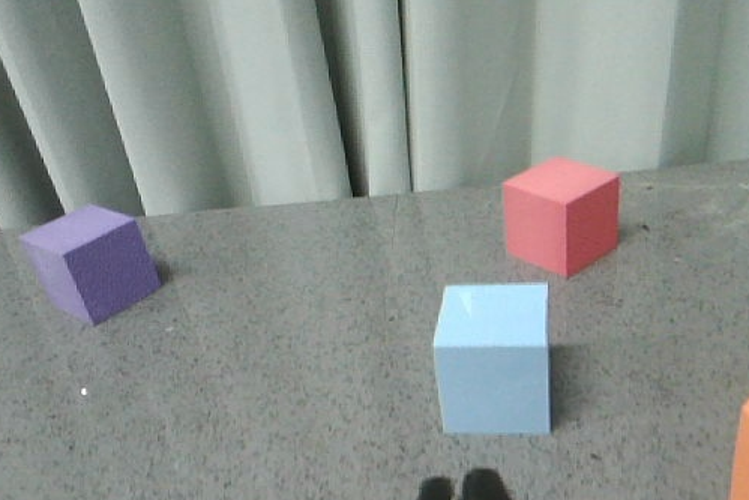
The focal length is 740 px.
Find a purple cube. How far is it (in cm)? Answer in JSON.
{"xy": [90, 259], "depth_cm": 52.8}
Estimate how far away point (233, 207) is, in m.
0.69
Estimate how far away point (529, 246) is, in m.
0.56
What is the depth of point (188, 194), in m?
0.70
